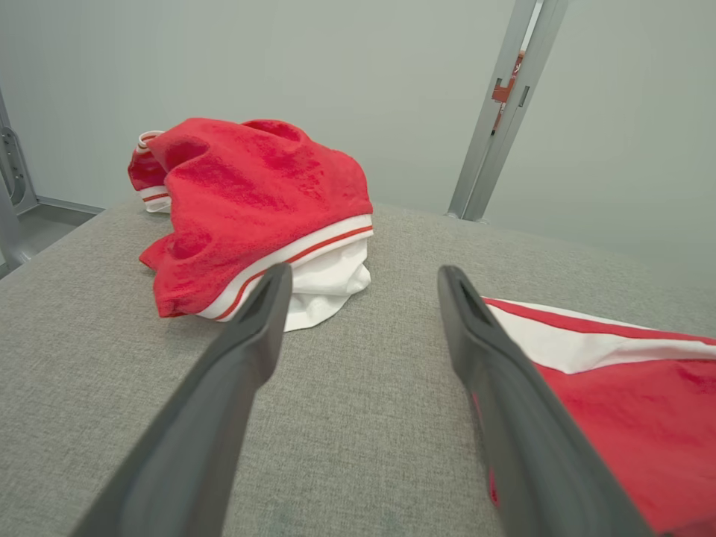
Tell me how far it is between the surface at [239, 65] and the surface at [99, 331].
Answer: The distance of the surface at [239, 65] from the surface at [99, 331] is about 59.3 cm.
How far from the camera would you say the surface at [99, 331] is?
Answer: In camera coordinates, the surface at [99, 331] has a depth of 22.7 cm.
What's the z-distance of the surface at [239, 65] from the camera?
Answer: The surface at [239, 65] sits 64.8 cm from the camera.
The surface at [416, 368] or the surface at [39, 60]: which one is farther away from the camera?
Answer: Checking the surface at [416, 368] against the surface at [39, 60], the farther from the camera turns out to be the surface at [39, 60].
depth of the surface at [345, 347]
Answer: The z-distance from the camera to the surface at [345, 347] is 24.2 cm.
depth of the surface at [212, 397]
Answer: The distance between the camera and the surface at [212, 397] comes out to 6.6 cm.
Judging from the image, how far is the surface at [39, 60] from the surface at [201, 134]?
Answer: Measured in 3D, the distance from the surface at [39, 60] to the surface at [201, 134] is 75.9 cm.
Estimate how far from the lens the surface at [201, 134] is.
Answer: Relative to the camera, the surface at [201, 134] sits at a depth of 24.0 cm.
